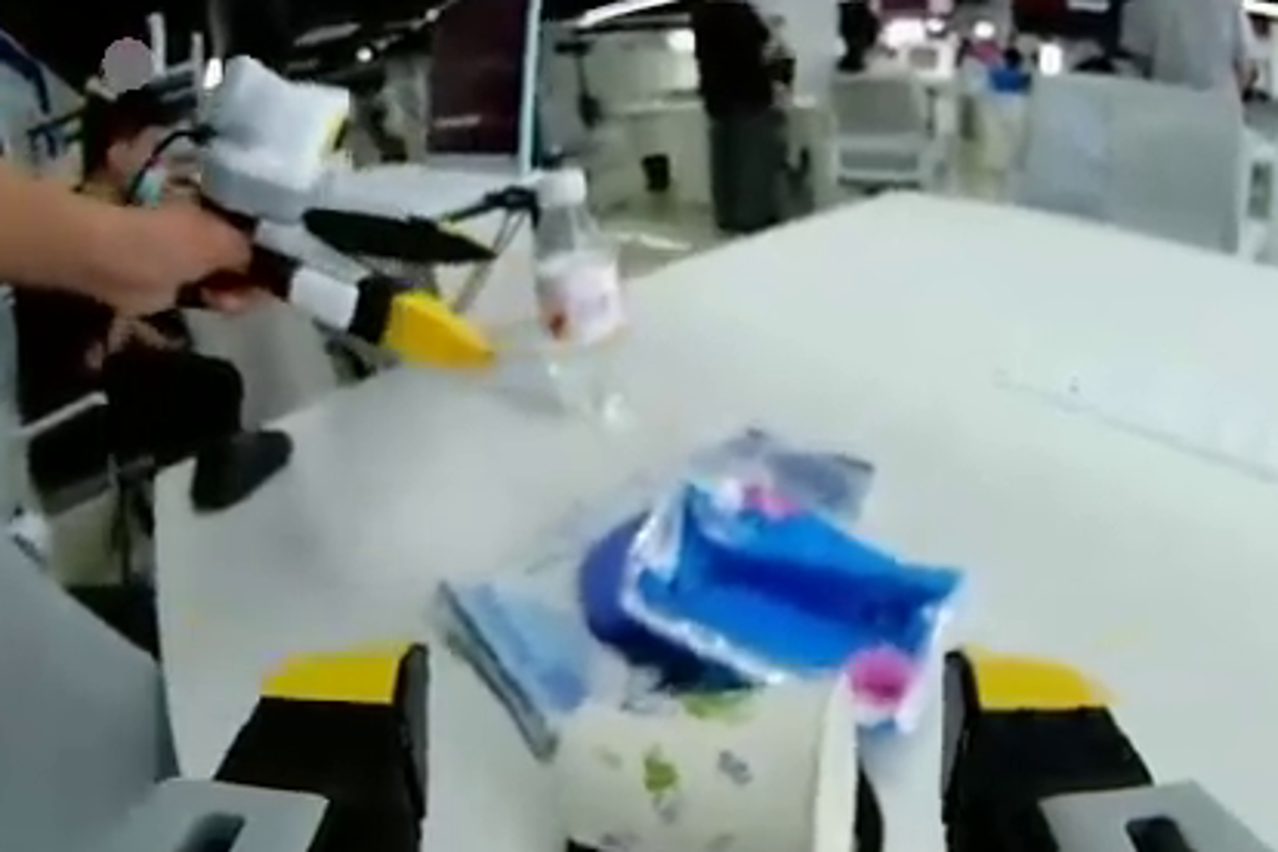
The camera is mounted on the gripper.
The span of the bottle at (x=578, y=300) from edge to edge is 58 millimetres.
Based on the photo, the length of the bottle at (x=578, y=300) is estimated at 178 millimetres.
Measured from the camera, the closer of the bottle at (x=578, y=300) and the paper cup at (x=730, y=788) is the paper cup.
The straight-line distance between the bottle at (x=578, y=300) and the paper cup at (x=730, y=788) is 342 millimetres.
